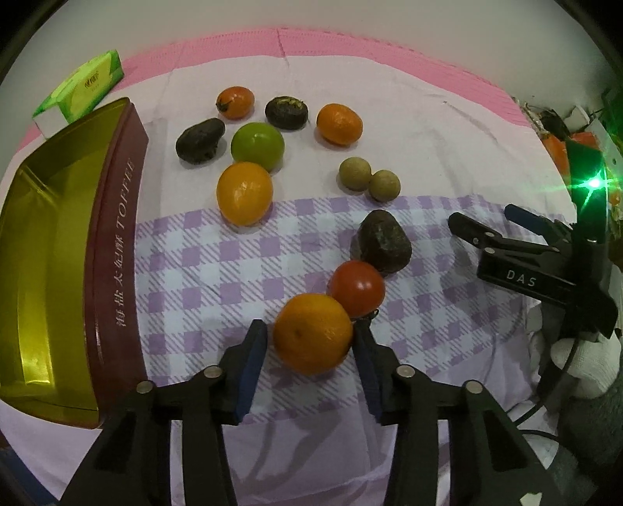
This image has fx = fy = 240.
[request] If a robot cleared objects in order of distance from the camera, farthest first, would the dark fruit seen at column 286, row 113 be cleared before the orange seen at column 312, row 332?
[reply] yes
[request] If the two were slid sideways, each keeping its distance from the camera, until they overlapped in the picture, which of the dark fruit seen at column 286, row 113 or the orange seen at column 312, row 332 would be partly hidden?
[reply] the dark fruit
